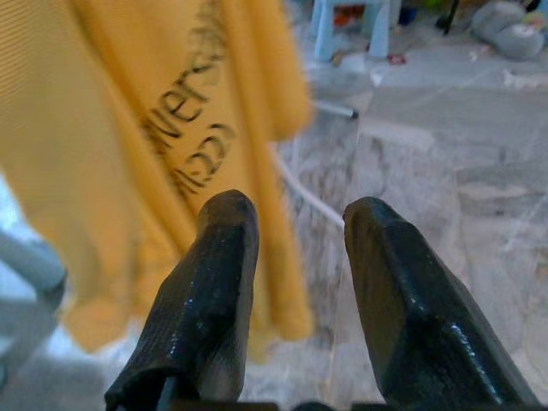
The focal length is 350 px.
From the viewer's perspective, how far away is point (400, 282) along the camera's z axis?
0.210 feet

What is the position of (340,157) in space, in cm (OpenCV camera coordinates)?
(22.4, -14.7, 115.4)

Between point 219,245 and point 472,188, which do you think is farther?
point 472,188

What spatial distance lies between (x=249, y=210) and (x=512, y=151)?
4.311ft

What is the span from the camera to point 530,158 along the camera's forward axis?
1.10 m

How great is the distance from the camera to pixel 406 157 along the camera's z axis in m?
1.14

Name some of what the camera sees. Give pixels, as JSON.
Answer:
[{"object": "printed yellow shirt", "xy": [128, 155]}]

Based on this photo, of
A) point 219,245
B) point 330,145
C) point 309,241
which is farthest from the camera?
point 330,145

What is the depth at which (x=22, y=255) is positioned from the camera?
0.84 meters

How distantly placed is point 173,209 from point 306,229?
2.606 ft

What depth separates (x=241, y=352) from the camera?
6.7 centimetres

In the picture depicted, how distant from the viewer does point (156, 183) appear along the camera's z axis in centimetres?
19.5

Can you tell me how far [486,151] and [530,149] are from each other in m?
0.14

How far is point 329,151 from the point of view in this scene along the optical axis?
1.18 metres

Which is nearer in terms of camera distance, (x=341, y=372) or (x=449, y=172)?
(x=341, y=372)

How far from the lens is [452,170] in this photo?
1.09 meters

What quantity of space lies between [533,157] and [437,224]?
0.45 meters

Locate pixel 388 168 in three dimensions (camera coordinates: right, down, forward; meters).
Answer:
(0.369, -0.108, 1.110)
